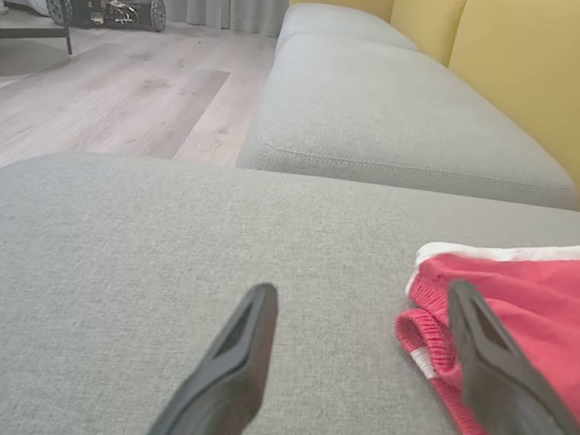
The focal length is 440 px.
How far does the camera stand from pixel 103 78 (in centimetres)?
204.1

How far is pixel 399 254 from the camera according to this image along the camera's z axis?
33.3 cm

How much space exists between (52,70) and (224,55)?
3.376 feet

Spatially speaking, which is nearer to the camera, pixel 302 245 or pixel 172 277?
pixel 172 277

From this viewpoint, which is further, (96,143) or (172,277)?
(96,143)

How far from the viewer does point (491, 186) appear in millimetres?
637

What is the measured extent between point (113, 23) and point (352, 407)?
3.292 metres

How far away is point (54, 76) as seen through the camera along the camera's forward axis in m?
1.982

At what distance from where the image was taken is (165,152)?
4.719 feet

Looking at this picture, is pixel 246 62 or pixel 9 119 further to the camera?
pixel 246 62

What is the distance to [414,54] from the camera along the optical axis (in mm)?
1431

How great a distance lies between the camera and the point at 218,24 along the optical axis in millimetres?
3610

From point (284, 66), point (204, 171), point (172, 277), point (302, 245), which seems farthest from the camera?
point (284, 66)

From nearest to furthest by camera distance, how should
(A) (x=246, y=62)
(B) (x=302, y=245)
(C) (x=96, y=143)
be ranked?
(B) (x=302, y=245), (C) (x=96, y=143), (A) (x=246, y=62)

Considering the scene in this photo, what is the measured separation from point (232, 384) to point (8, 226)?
0.338m

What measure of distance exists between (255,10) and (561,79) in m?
3.121

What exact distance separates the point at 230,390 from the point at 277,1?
12.563 ft

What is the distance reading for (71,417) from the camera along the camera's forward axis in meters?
0.209

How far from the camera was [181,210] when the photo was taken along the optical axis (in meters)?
0.380

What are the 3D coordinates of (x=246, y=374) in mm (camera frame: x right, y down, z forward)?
(-8, 28, 78)

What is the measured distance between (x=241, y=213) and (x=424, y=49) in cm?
169.2

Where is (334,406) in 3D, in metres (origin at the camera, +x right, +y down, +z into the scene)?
(0.023, 0.097, 0.215)

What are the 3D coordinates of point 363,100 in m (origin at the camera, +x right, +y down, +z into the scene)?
(0.132, -0.207, 0.786)
